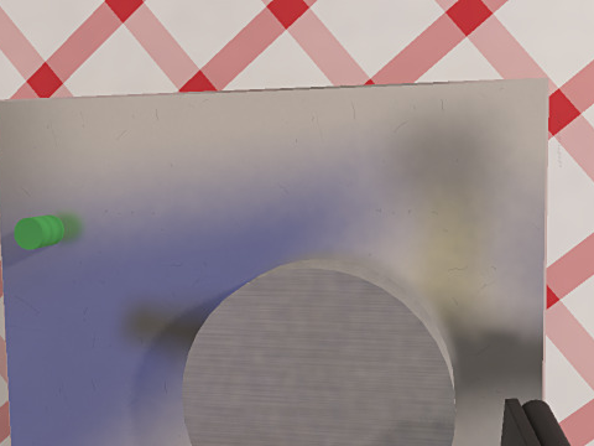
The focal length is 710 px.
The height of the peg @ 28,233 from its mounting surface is 8 mm.
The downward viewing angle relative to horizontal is 78°.
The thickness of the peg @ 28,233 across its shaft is 6 mm.
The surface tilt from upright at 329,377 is 90°.
